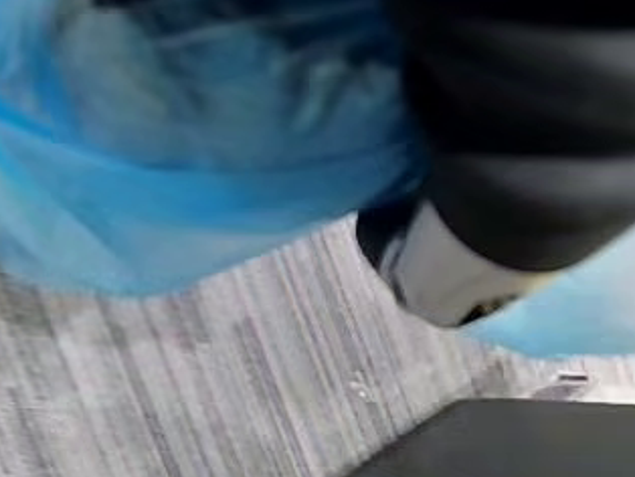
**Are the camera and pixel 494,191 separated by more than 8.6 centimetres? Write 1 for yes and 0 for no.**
0

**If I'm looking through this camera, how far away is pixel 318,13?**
8.1 centimetres

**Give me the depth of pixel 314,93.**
8.6 centimetres

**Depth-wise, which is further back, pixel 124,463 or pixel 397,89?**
pixel 124,463

